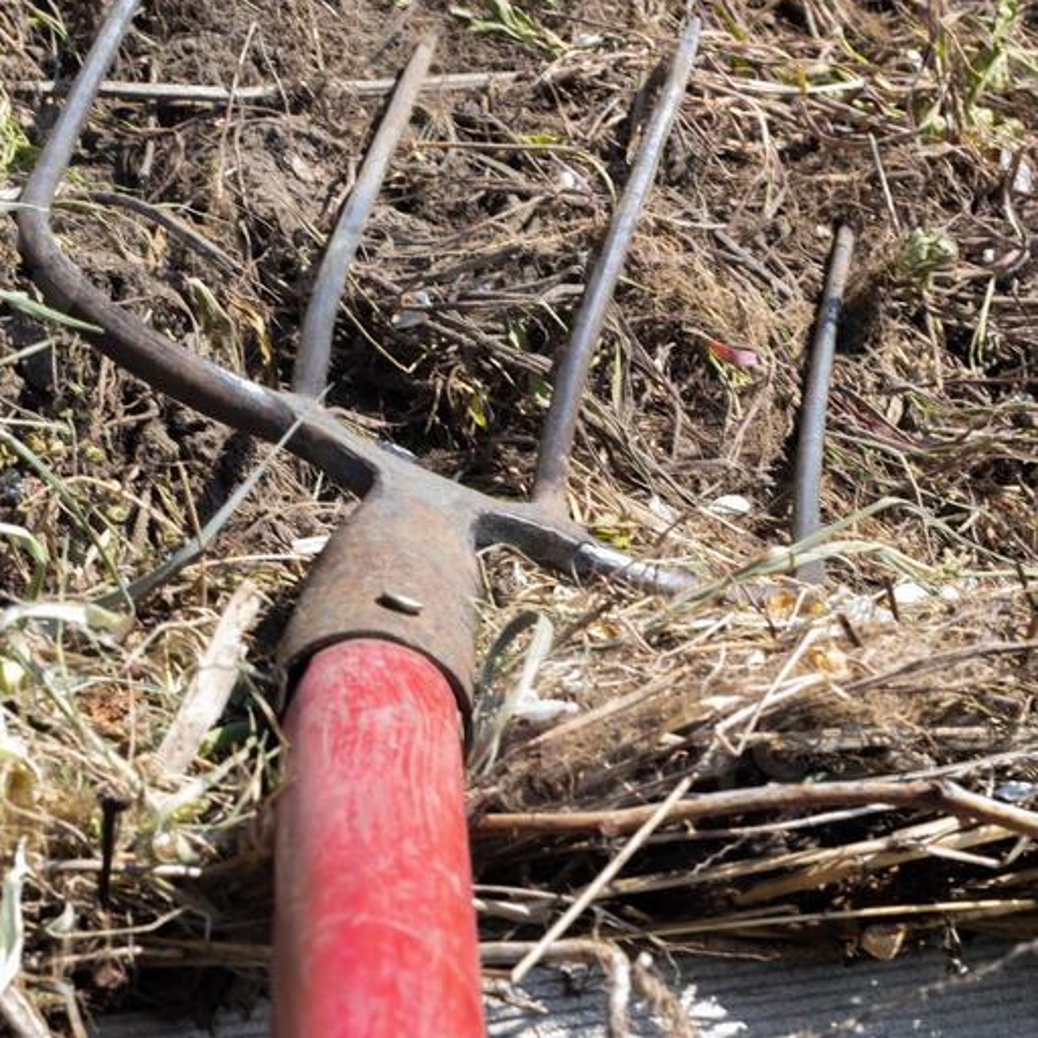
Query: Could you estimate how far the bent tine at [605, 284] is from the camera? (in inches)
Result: 35.2 in.
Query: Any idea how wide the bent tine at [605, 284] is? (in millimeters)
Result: 9 mm.
